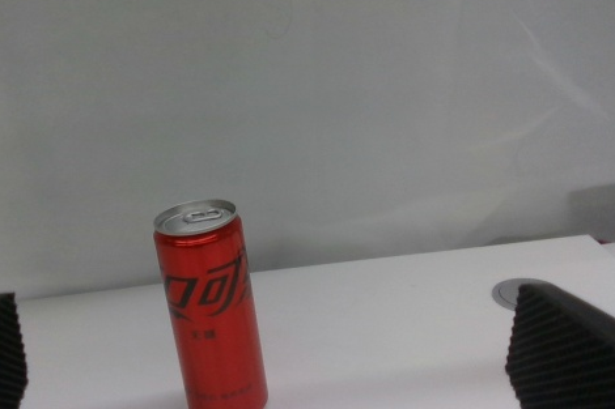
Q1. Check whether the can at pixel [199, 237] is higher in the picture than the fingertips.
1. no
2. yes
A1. 2

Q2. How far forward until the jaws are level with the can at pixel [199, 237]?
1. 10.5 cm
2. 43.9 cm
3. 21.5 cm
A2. 3

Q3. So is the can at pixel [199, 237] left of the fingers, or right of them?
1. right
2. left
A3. 2

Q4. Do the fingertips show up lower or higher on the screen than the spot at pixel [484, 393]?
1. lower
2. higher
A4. 2

